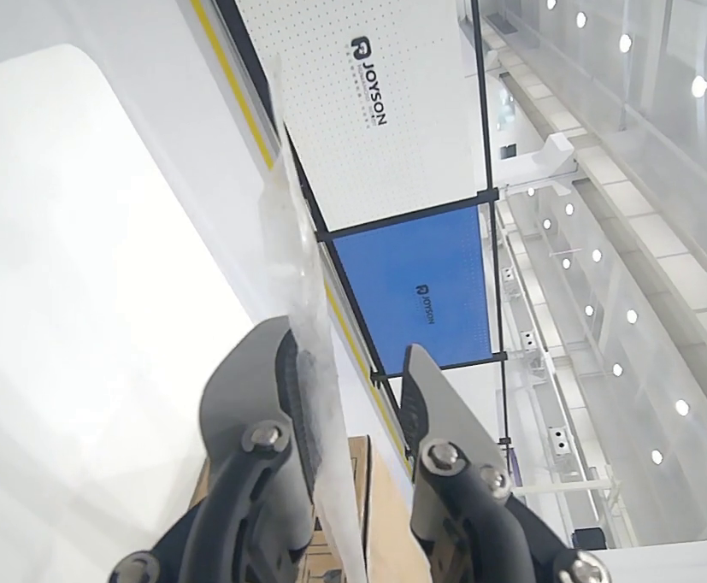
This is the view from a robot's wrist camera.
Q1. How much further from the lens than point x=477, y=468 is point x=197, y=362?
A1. About 0.32 meters.

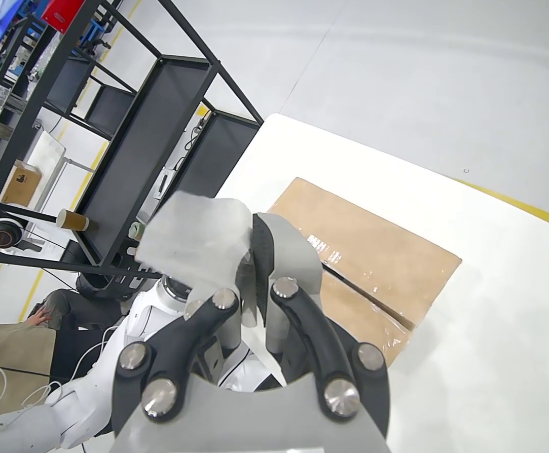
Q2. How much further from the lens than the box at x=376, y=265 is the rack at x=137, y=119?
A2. About 0.52 meters.

